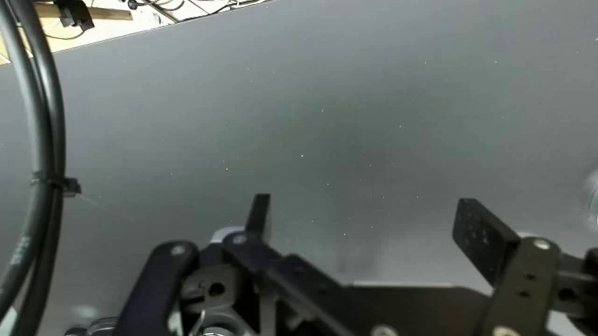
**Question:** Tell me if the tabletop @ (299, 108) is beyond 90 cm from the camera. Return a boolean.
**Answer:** false

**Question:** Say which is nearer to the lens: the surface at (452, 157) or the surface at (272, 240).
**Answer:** the surface at (452, 157)

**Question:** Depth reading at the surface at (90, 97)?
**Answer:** about 50.2 cm

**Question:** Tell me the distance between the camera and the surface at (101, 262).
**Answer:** about 64.1 cm

